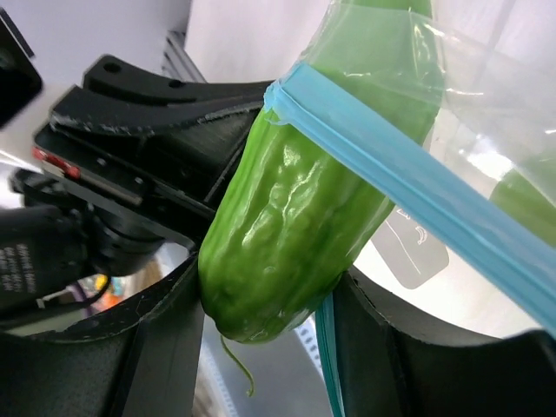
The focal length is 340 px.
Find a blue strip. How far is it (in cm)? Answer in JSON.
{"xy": [518, 262], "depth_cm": 7.0}
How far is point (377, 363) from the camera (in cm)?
7.9
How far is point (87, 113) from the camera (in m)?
0.15
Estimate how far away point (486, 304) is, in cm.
24.8
